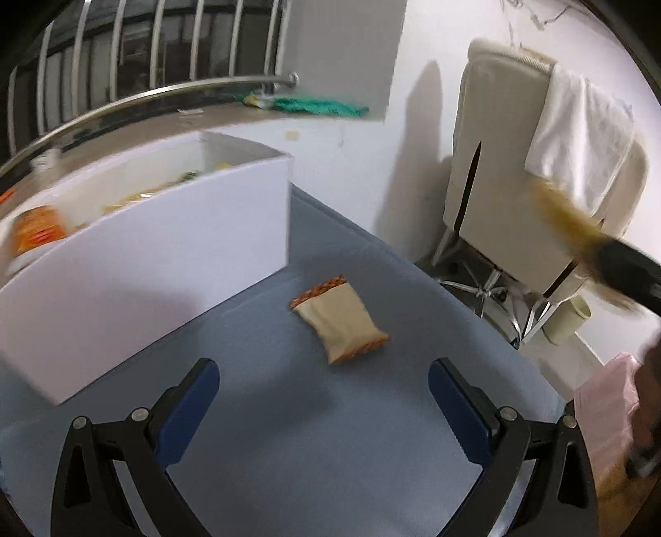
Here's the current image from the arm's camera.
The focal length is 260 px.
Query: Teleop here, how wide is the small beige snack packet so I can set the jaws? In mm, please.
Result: Something like 48 millimeters.
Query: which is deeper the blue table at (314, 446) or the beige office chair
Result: the beige office chair
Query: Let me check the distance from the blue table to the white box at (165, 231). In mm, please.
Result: Close to 173 millimeters.
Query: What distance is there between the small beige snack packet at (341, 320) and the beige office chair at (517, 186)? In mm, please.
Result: ~556 millimeters
